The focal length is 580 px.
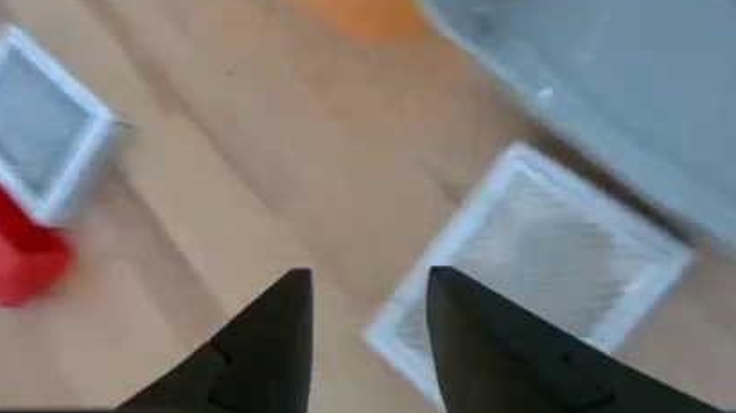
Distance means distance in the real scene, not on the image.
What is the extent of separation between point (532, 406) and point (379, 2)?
8.11 inches

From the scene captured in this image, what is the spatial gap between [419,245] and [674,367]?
94 millimetres

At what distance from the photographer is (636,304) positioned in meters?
0.209

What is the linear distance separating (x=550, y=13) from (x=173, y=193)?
0.178 metres

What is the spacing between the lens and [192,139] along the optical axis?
0.265 m

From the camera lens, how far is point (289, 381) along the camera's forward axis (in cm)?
7.4

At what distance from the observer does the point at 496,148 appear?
0.743 ft

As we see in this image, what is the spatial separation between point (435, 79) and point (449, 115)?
1.6 centimetres

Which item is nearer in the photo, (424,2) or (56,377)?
(424,2)

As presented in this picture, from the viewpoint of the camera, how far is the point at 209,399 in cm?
5.9

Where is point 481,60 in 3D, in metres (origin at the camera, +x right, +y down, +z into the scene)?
(0.031, -0.040, 0.161)

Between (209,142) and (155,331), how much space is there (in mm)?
91

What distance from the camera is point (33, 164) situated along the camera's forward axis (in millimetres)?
268

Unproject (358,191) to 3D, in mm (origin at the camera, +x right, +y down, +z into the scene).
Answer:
(-5, -6, 240)

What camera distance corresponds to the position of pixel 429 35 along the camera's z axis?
0.775ft

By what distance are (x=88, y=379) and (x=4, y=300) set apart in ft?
0.182

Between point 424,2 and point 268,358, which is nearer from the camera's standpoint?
point 268,358

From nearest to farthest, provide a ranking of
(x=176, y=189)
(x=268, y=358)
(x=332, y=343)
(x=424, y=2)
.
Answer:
(x=268, y=358) → (x=424, y=2) → (x=332, y=343) → (x=176, y=189)

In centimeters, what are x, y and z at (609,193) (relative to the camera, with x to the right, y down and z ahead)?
(8.5, -0.5, 21.5)

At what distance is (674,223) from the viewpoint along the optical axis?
0.208 m

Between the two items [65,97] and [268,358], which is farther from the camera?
[65,97]

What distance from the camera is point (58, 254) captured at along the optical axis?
0.884 feet

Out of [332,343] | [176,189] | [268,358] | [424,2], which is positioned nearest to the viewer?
[268,358]
